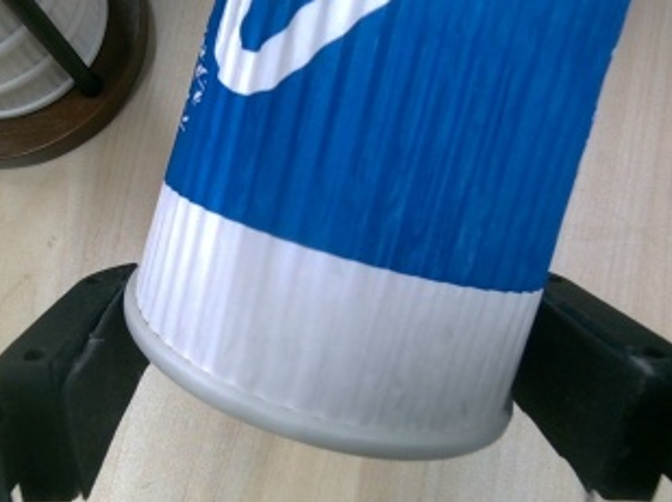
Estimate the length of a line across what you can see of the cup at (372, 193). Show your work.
Actual size ≈ 5.2 cm
Edge pixels: (177, 137), (553, 246)
Apparent size = sqrt((553 - 177)^2 + (246 - 137)^2) = 391 px
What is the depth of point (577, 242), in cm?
17.0
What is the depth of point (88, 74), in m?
0.156
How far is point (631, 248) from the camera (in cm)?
16.9
